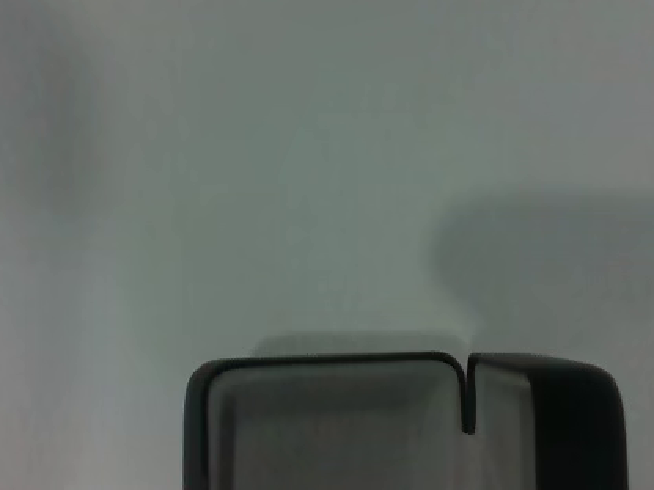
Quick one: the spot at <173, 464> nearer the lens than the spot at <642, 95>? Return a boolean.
true

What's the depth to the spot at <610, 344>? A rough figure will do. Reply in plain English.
31 cm, roughly.

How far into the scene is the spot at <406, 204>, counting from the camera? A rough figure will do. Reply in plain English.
That's 30 cm.

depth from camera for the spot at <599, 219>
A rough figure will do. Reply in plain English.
That's 31 cm.

